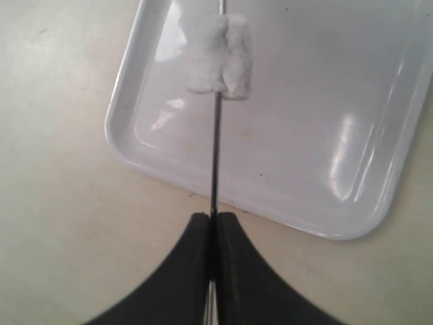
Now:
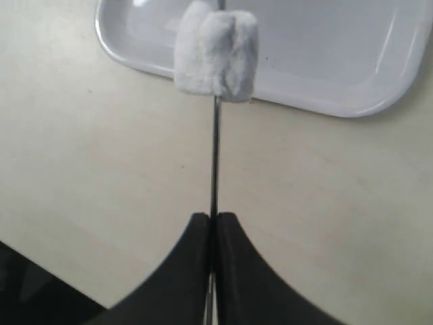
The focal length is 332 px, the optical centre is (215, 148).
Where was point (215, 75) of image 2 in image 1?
moved
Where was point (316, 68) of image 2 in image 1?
[303, 191]
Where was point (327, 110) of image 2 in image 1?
[311, 231]
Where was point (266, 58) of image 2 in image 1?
[259, 176]
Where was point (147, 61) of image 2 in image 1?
[150, 165]
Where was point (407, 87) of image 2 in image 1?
[379, 219]
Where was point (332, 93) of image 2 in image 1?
[316, 215]
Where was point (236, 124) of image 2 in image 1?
hidden
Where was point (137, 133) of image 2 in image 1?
[136, 229]
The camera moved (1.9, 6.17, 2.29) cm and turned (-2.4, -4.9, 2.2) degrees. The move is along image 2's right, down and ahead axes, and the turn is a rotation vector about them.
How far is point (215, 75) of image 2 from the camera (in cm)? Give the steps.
Same point in image 1: it moved, so can't triangulate
Estimated depth ≈ 9.3 cm
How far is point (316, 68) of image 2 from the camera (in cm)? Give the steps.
Same point in image 1: (303, 191)
Lens distortion: small
Corrected for the turn = (303, 191) rotated by (2.4, 4.9, -2.2) degrees = (335, 174)
Parallax in y = 174 - 68 = 106 px
Pixels from centre = 174 - 148 = 26 px
Depth = (focal length × move down - pixels from centre × move ahead) / parallax = (332 × 6.17 - 26 × 2.29) / 106 = (2048.44 - 59.54) / 106 = 1988.9 / 106 = 18.8 cm
